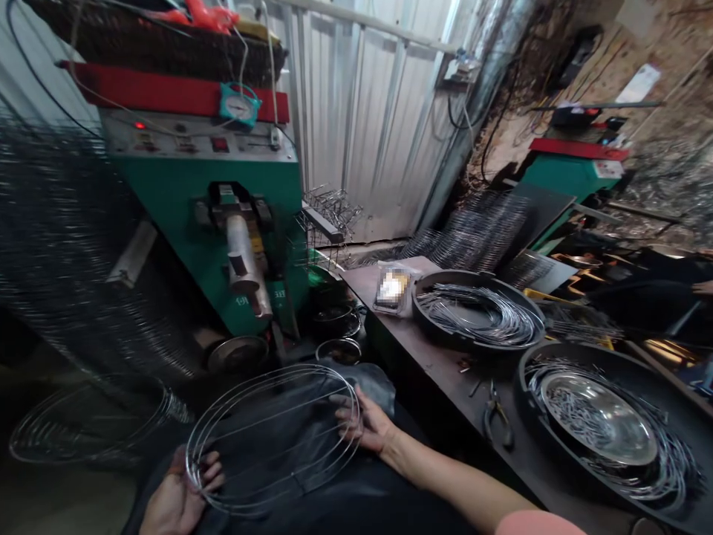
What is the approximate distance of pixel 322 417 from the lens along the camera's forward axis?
1.435 ft

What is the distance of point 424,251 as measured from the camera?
137.3cm

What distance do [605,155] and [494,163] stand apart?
91.7 centimetres

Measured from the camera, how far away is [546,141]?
123.1cm

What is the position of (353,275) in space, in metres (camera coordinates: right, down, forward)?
(-0.011, 0.044, 0.897)

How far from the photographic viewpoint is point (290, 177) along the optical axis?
2.009 ft

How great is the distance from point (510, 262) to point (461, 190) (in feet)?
3.30

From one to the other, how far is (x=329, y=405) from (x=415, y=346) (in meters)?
0.29

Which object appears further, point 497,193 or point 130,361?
point 497,193

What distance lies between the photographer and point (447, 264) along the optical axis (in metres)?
1.28

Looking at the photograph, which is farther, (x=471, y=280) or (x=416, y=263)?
(x=416, y=263)

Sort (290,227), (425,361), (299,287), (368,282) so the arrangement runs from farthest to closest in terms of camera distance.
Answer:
(299,287) → (368,282) → (290,227) → (425,361)

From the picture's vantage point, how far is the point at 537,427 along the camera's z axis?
0.42m

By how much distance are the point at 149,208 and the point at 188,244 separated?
131mm

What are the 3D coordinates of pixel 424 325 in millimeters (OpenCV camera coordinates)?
(208, 234, 701)

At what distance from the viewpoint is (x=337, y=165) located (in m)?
1.23

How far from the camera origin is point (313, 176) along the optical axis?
1221mm

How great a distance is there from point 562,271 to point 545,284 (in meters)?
0.16

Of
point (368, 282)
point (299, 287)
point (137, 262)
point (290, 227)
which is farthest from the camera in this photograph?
point (299, 287)

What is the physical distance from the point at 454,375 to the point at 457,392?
0.05 metres

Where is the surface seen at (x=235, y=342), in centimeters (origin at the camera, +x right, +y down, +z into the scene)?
(-54.2, 45.0, 108.4)

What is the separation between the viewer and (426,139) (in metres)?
1.30

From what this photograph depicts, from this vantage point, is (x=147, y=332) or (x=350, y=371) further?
(x=147, y=332)
